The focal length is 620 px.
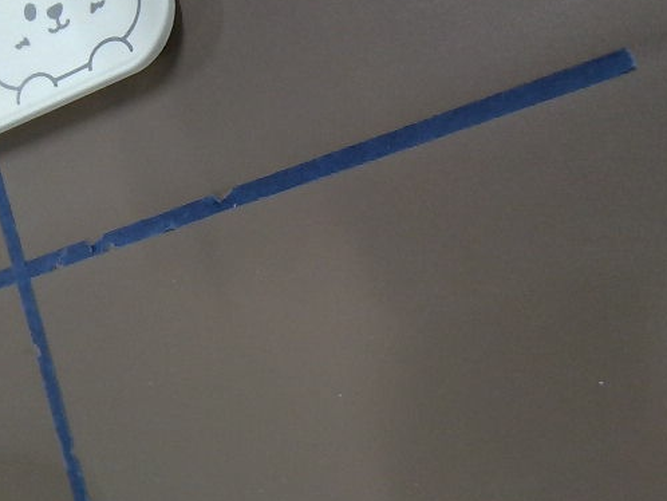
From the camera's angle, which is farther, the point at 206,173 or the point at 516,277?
the point at 206,173

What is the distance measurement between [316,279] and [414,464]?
0.096 m

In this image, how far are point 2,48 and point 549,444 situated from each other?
34.7 centimetres

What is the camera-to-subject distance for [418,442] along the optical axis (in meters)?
0.287

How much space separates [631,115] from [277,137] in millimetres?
155

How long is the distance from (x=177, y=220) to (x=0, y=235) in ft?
0.377

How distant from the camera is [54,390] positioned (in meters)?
0.346

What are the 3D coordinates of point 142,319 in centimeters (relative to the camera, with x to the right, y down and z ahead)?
(-10.0, 3.6, 32.7)

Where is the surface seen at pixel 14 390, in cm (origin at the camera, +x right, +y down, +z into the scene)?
(-18.2, 8.0, 35.5)

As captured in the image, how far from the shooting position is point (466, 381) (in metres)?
0.278

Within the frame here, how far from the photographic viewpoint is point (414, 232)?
0.281m

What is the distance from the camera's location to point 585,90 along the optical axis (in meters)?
0.256

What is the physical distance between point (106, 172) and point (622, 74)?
252mm

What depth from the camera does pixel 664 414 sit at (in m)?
0.255

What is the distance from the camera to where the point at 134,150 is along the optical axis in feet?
1.055

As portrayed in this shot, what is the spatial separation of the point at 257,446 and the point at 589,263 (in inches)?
7.07

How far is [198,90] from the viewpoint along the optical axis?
12.13 inches

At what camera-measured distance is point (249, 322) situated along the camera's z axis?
1.011ft

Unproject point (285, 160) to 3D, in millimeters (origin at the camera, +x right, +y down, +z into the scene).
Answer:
(-23, -44, 297)

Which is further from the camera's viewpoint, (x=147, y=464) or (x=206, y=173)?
(x=147, y=464)

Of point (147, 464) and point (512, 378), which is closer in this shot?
point (512, 378)

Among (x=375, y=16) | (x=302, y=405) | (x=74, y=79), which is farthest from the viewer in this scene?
(x=74, y=79)

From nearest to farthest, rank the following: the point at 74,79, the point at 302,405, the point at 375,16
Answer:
the point at 375,16
the point at 302,405
the point at 74,79
